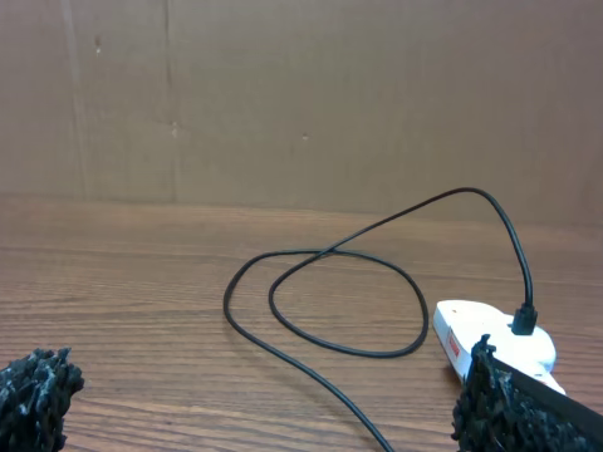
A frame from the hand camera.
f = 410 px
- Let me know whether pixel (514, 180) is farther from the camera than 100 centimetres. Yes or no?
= no
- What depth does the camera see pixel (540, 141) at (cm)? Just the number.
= 60.4
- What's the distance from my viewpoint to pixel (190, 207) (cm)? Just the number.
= 62.2
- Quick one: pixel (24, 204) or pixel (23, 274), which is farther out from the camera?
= pixel (24, 204)
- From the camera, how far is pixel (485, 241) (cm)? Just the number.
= 58.4
